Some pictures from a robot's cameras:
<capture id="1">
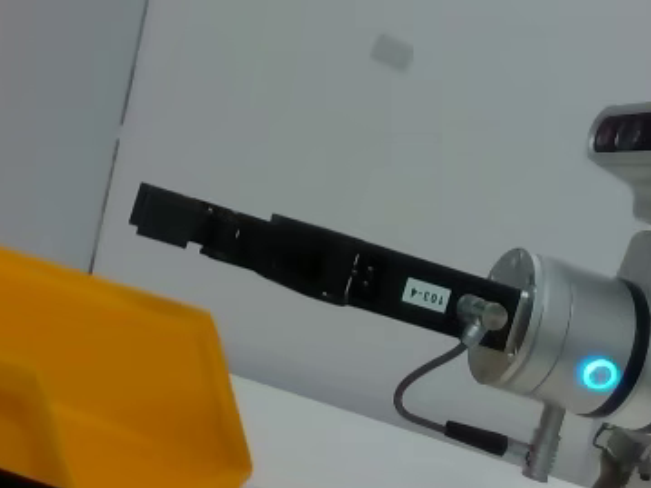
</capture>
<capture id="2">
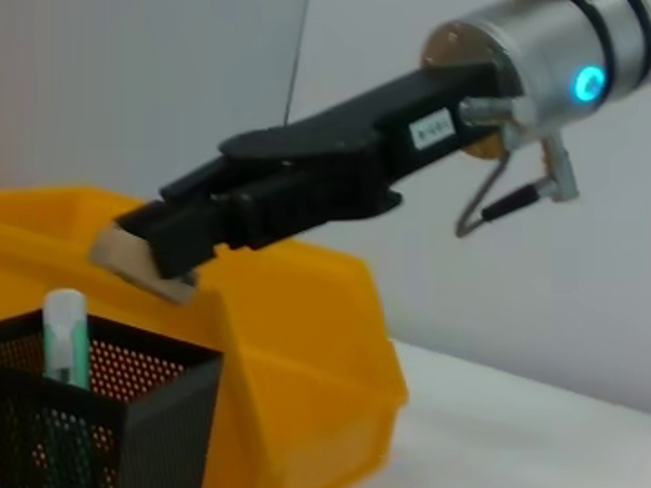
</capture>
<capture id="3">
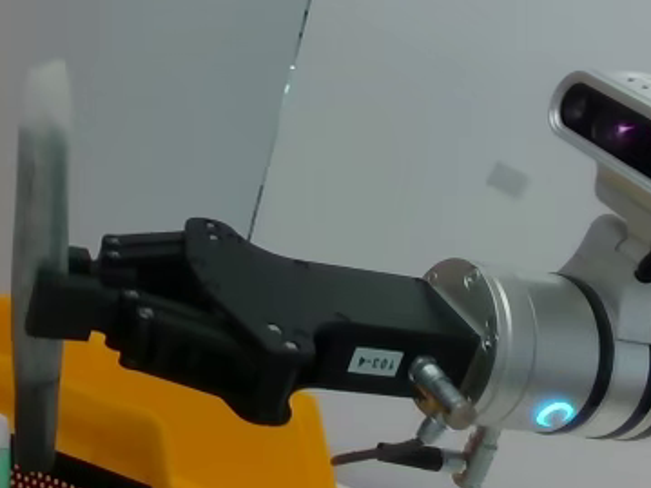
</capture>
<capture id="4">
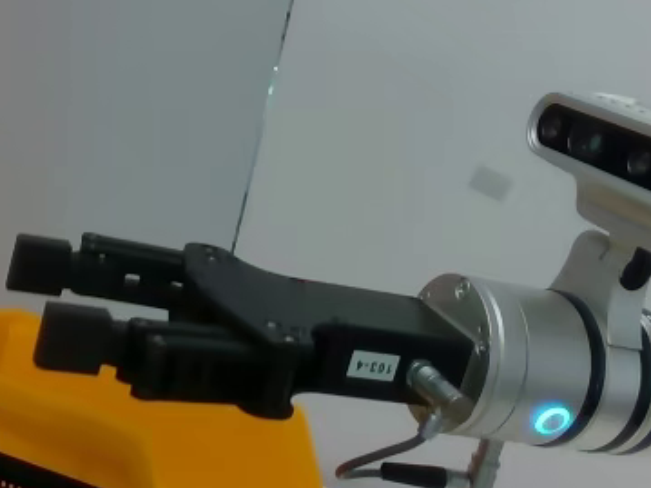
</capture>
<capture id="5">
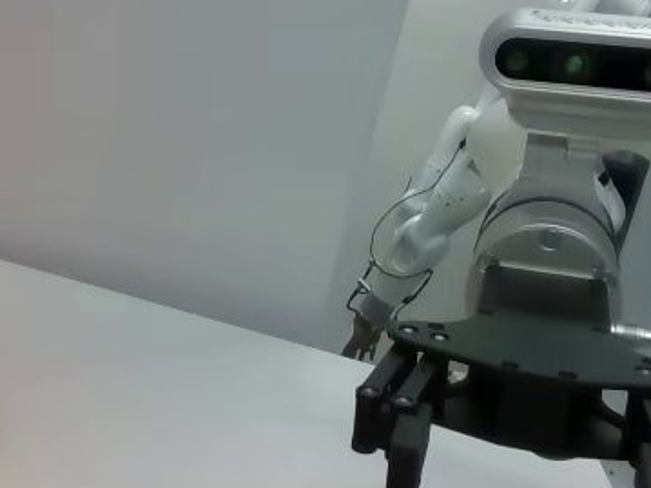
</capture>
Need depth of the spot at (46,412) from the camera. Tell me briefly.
57.5 centimetres, roughly.
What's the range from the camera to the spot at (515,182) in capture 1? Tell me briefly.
80.2 centimetres, roughly.
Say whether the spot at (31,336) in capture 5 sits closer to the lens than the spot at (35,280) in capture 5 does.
Yes.
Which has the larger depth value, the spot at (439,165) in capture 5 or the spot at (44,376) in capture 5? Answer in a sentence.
I'd go with the spot at (439,165) in capture 5.
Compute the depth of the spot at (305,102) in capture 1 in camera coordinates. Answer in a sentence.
I'd estimate 82.3 centimetres.
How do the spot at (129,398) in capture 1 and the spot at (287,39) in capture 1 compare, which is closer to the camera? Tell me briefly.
the spot at (129,398) in capture 1
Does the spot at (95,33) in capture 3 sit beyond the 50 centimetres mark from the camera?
Yes.
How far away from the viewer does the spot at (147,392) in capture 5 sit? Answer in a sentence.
Its depth is about 63.7 centimetres.
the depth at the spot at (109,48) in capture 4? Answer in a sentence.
The camera is 69.1 centimetres from the spot at (109,48) in capture 4.
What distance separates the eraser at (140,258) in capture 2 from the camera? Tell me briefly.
Maybe 35.5 centimetres.
